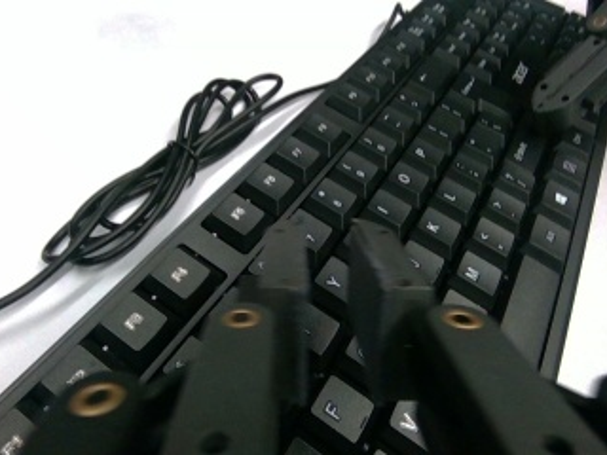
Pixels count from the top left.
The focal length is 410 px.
Need to know if the surface at column 516, row 254 is further from the camera than the surface at column 431, row 63. Answer in JSON.
Answer:
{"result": false}
Give me the depth of the black keyboard at column 420, row 171. Use centimetres. Answer in JSON.
Answer:
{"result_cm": 16.9}
Work out how far the surface at column 509, row 353 is from the camera's viewpoint. Use centimetres. Answer in JSON.
Answer:
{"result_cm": 6.2}
